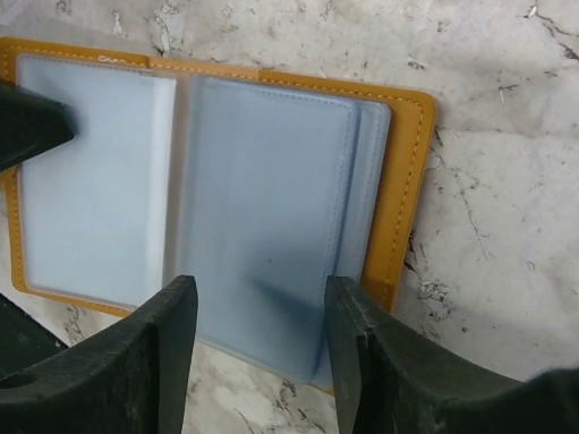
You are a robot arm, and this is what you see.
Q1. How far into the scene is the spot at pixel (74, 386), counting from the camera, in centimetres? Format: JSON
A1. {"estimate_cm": 6.8}

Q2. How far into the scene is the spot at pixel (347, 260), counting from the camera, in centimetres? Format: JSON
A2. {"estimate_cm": 15.2}

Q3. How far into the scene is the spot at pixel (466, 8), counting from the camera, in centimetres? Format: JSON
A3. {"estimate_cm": 13.4}

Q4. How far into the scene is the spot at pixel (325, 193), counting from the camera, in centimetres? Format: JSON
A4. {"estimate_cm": 15.1}

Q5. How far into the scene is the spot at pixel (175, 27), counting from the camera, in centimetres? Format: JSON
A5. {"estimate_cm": 17.5}

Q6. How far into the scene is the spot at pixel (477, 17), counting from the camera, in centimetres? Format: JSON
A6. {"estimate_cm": 13.3}

